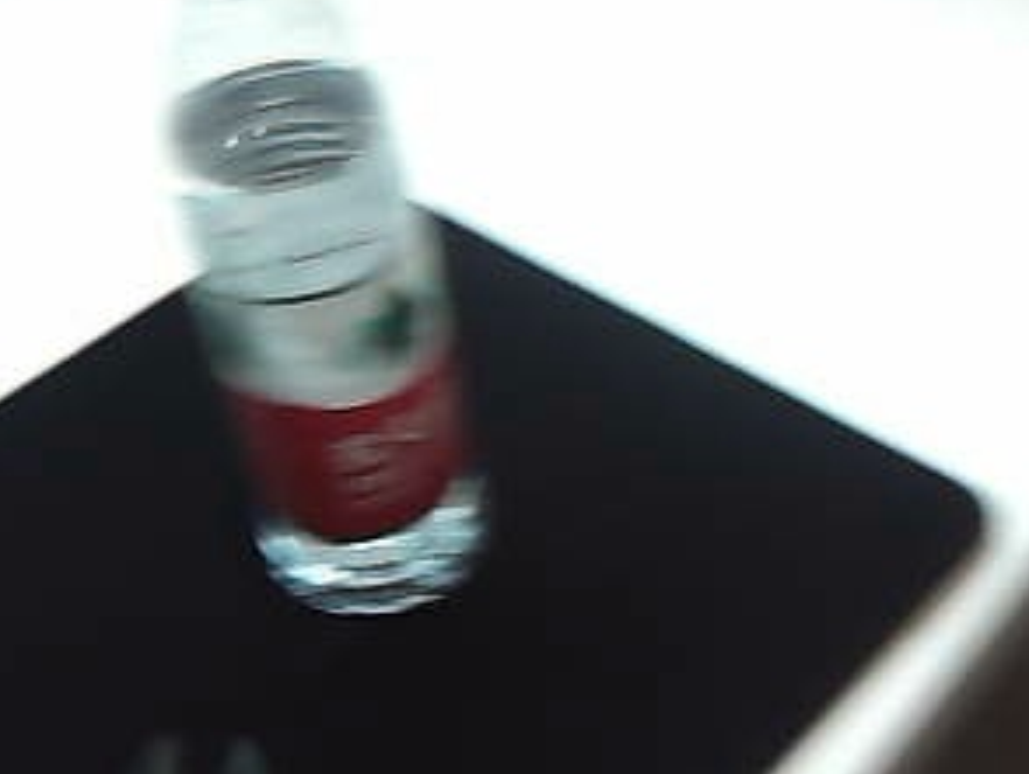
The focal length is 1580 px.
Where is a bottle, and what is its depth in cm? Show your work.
Position in the image: (316, 299)
Endpoints: (196, 253), (423, 210)
Size in the image = sqrt((423 - 196)^2 + (253 - 210)^2) = 231 px
Actual size ≈ 5.9 cm
Distance from the camera = focal length * actual size / size in the image = 1580 * 5.9 / 231 = 40.4 cm
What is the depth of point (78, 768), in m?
0.432
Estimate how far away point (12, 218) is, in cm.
66.0
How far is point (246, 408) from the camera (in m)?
0.422
